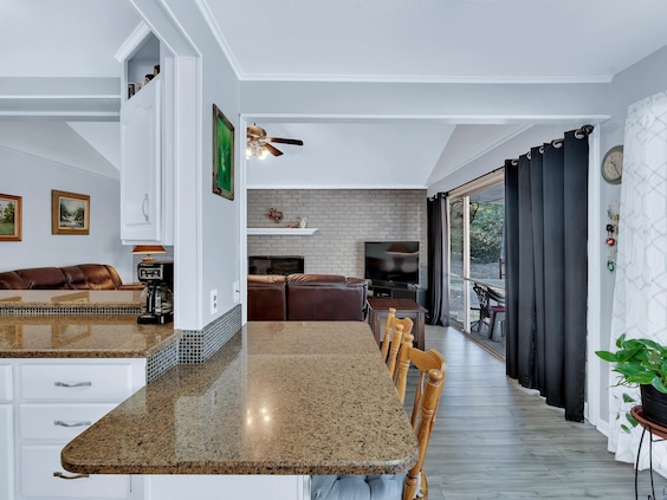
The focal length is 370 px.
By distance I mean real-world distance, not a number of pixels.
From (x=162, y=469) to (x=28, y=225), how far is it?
527 cm

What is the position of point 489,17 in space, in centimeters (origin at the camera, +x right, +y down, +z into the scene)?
(72, -108, 170)

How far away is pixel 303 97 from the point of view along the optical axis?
2.32 metres

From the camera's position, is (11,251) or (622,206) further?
(11,251)

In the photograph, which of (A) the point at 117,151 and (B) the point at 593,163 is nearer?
(B) the point at 593,163

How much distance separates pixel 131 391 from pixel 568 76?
293 cm

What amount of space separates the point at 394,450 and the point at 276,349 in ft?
3.22

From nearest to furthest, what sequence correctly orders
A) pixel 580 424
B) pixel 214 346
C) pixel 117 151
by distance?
pixel 214 346 → pixel 580 424 → pixel 117 151

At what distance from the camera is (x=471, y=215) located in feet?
16.6

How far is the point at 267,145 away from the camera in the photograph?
4.16 m

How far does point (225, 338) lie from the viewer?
1.89 metres

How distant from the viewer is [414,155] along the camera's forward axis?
562 centimetres

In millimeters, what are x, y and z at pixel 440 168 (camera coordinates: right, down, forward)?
(1692, -1288, 5777)

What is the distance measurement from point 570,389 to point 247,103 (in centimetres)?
295

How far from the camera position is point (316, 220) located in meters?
6.58

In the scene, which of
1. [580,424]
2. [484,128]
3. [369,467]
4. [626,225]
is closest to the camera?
[369,467]

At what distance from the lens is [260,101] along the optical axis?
230 centimetres

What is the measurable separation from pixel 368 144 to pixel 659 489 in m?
4.65

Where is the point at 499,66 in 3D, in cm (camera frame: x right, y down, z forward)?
(99, -109, 217)

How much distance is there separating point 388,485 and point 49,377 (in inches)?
52.4

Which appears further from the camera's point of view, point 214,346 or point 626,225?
point 626,225

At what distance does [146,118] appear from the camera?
5.30ft

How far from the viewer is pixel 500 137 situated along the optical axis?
3.69 meters
